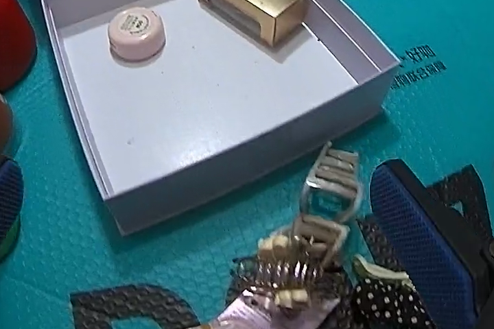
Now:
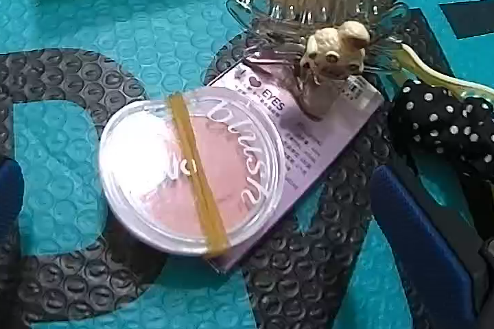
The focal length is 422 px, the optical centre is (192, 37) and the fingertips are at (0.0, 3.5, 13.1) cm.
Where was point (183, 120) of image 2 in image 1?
out of view
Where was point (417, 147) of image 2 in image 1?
[370, 319]
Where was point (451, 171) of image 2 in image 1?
out of view
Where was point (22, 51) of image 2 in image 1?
[110, 288]
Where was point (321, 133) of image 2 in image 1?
[296, 327]
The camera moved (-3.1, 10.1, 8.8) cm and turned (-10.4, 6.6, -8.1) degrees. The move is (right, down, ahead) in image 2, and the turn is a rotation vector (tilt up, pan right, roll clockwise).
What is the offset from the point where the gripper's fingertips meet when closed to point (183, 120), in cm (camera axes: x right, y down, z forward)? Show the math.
Match in image 1: out of view, so can't triangulate
Depth by eye: about 12.4 cm
Right of the camera = (x - centre x) * depth / focal length = (183 - 192) * 12.4 / 422 = -0.3 cm
Down from the camera = (y - centre y) * depth / focal length = (120 - 37) * 12.4 / 422 = 2.4 cm
Offset = (right, down, depth) - fingertips = (-0.3, 2.4, 12.4) - (0.0, 3.5, 13.1) = (-0.3, -1.1, -0.7) cm
Is that point where the fingertips would close? maybe
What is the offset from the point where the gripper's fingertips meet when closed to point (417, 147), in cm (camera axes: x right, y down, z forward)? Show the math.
Match in image 1: (370, 319)
Lens distortion: too large to triangulate
Depth by eye: about 14.9 cm
Right of the camera: about 9.1 cm
Down from the camera: about 4.4 cm
Offset = (right, down, depth) - fingertips = (9.1, 4.4, 14.9) - (0.0, 3.5, 13.1) = (9.1, 0.9, 1.8) cm
Is that point where the fingertips would close? no
